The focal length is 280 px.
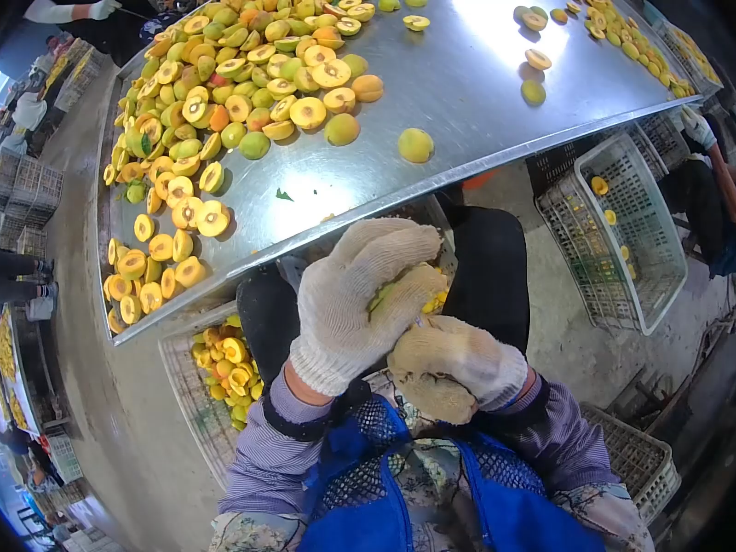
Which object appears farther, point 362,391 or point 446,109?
point 446,109

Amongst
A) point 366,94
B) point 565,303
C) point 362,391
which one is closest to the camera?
point 362,391

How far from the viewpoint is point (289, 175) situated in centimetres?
47.2

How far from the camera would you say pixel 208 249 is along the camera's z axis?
1.597 feet

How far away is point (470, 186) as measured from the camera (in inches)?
31.71

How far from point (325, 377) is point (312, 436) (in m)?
0.089

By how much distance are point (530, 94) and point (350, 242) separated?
0.537 meters

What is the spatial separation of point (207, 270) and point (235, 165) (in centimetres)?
21.7

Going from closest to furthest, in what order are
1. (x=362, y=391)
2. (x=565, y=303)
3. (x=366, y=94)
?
(x=362, y=391), (x=366, y=94), (x=565, y=303)

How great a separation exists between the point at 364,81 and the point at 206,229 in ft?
1.305

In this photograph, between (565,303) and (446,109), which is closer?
(446,109)

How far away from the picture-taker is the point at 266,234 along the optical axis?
0.472m

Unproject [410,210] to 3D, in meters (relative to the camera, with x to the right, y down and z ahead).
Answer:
(0.111, -0.171, 0.722)

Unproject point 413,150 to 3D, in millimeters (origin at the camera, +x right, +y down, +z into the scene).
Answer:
(76, -205, 429)

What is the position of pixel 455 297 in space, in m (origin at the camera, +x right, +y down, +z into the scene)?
(0.134, 0.034, 0.423)

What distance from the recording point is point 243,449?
0.752 feet

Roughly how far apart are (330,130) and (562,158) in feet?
2.665

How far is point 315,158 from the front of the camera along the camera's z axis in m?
0.469

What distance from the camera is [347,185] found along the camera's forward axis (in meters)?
0.460

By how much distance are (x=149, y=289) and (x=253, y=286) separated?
280 mm

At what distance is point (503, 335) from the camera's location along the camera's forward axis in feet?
1.303

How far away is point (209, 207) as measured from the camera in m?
0.448
